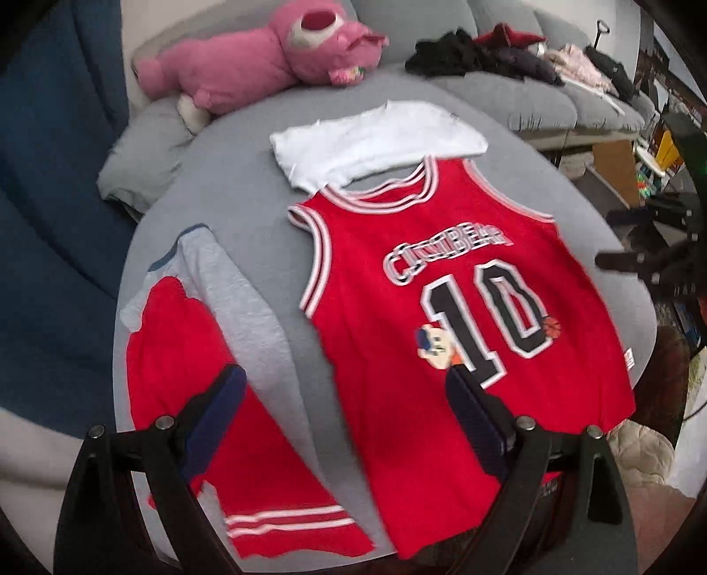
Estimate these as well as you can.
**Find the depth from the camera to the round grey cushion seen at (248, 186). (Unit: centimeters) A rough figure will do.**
The camera is 37 centimeters from the round grey cushion seen at (248, 186).

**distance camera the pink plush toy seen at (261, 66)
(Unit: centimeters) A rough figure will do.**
Maybe 56 centimeters.

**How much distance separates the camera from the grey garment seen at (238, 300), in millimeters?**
The grey garment seen at (238, 300) sits about 250 millimeters away.

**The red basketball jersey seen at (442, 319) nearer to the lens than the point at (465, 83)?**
Yep.

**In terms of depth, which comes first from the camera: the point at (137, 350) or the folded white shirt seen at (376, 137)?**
The point at (137, 350) is closer.

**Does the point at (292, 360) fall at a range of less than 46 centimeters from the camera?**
Yep.

